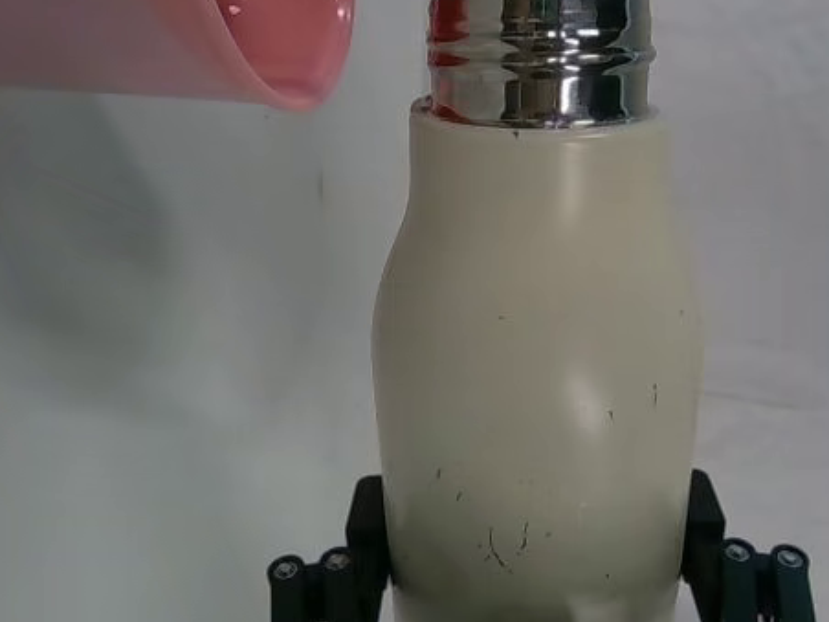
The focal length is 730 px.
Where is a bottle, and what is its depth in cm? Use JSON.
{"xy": [538, 351], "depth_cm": 12.8}
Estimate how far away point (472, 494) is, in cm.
13.9
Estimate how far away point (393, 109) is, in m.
0.445
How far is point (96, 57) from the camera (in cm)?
13.2
